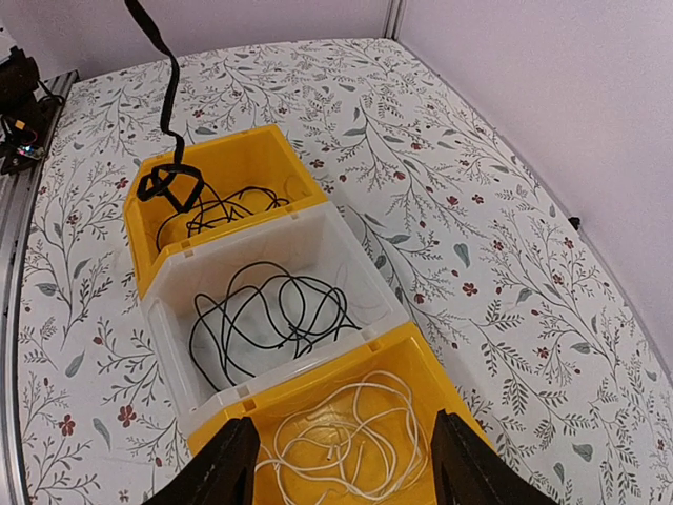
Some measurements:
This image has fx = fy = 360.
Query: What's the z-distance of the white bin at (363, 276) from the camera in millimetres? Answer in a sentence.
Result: The white bin at (363, 276) sits 267 mm from the camera.
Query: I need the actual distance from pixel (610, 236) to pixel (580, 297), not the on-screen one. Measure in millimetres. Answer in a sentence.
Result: The distance separating pixel (610, 236) and pixel (580, 297) is roughly 129 mm.
